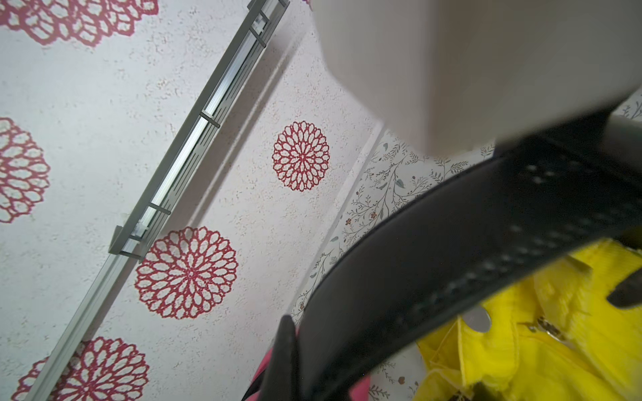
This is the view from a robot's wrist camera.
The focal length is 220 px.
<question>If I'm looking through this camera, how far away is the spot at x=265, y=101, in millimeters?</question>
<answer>512</answer>
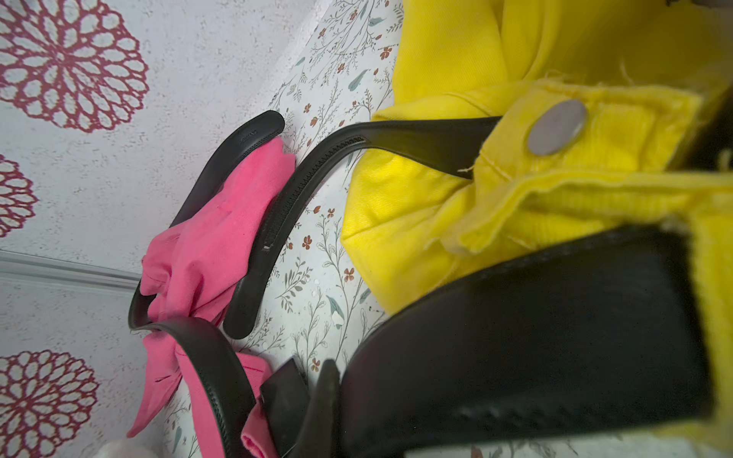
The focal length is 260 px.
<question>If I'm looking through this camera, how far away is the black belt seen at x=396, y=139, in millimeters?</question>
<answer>195</answer>
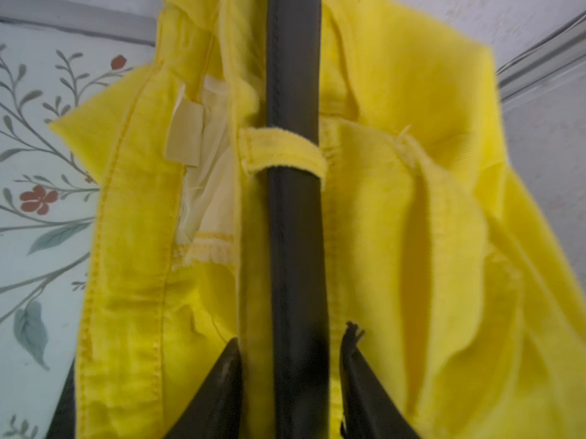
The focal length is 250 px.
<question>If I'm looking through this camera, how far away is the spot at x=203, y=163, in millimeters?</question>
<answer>143</answer>
